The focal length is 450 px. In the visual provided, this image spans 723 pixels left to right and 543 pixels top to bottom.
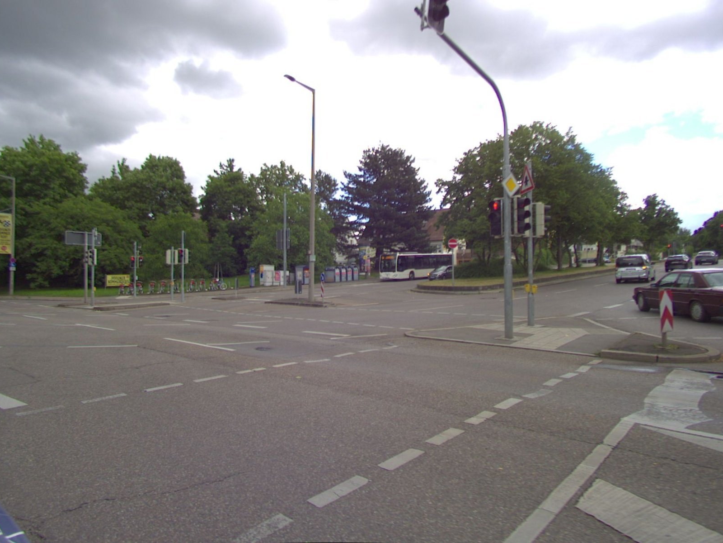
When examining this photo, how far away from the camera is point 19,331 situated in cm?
1115

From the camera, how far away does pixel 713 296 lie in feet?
38.8

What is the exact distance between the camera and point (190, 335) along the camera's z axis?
1067 centimetres

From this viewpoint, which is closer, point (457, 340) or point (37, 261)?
point (457, 340)

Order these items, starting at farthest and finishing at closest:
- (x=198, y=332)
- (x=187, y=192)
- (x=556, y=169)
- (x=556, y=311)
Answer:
(x=187, y=192) → (x=556, y=169) → (x=556, y=311) → (x=198, y=332)

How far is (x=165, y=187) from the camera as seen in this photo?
2075 inches

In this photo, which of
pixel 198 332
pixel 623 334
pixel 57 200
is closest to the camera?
pixel 623 334

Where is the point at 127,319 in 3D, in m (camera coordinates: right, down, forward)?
(-7.98, 1.59, 14.92)

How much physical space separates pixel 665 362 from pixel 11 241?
50.5m

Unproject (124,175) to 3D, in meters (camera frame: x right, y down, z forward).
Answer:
(-28.27, -11.14, 52.33)

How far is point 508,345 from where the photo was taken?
28.9ft

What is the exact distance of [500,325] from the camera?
37.1ft

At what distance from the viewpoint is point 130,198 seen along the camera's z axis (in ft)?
171

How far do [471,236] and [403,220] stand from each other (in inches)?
1075

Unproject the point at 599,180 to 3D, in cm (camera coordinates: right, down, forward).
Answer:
(1729, -640, 3386)

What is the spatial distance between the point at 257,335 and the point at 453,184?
107 feet

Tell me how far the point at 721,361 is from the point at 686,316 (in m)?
6.01

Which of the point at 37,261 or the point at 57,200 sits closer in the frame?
the point at 37,261

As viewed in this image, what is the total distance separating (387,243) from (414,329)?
57104 millimetres

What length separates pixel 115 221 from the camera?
4991cm

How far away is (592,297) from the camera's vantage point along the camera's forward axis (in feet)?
61.7

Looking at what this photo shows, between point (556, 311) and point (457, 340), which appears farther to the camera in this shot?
point (556, 311)

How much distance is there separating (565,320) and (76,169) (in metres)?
51.8
